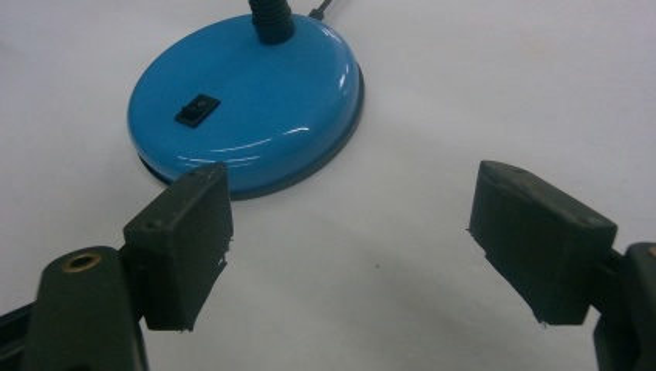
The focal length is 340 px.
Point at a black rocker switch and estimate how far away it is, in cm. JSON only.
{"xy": [195, 110], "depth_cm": 17.7}
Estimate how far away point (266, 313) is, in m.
0.139
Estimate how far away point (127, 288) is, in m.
0.061
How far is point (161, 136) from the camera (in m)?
0.173
